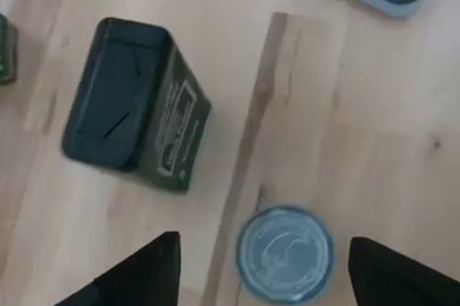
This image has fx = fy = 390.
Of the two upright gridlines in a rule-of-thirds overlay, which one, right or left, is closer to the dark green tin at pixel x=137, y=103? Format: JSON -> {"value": "left"}
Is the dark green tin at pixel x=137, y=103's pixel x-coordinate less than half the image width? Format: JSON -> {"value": "yes"}
